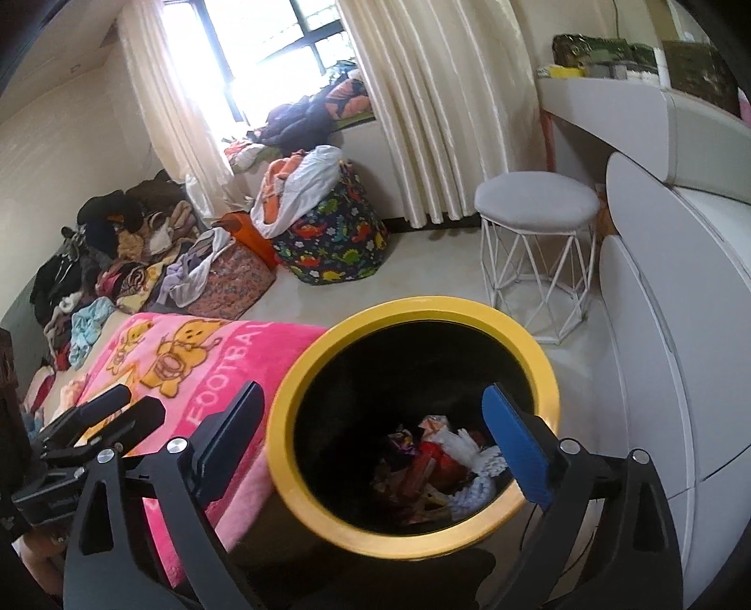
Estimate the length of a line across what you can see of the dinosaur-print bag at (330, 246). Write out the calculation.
Actual size ≈ 49.6 cm
Edge pixels: (301, 280), (369, 204)
Size in pixels = √((369 − 301)² + (280 − 204)²) = 102 px
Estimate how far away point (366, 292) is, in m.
1.28
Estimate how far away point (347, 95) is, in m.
1.11
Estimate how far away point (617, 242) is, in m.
0.44
